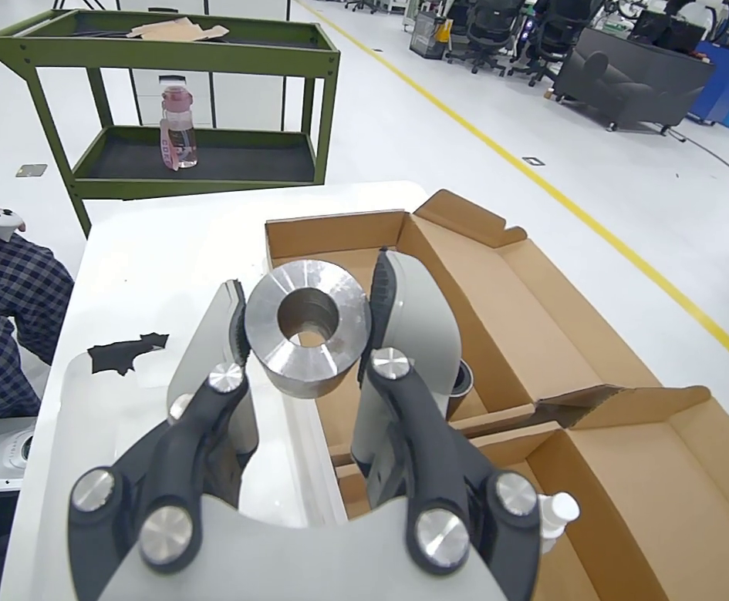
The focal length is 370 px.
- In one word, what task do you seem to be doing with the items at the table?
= Sorting
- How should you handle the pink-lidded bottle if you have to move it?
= Grip it gently around its body and keep it upright so that nothing spills.
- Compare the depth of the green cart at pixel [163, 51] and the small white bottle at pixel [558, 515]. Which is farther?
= green cart
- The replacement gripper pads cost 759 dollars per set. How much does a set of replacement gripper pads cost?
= 759 dollars
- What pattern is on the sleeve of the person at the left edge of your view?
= It has a dark checked pattern.
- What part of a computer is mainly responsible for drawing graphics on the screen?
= The graphics card, or GPU
